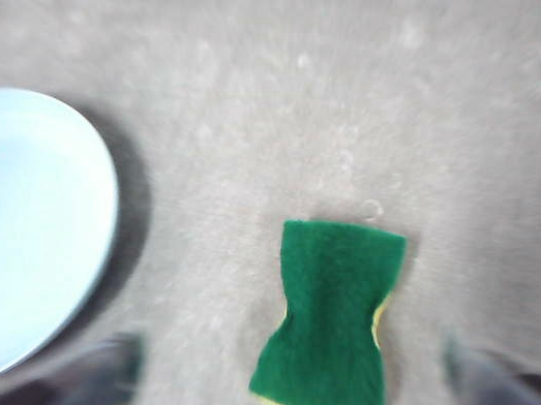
Question: Does the sponge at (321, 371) lie left or right of the jaws?
Answer: right

Question: does the gripper need to shift right to line up with the plate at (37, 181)
Answer: no

Question: how far away is the plate from the camera in this shot
Roughly is fine.
Answer: 32 centimeters

Question: How far must the end effector move forward until its tips are level with the sponge? Roughly is fine.
Answer: 8 centimeters

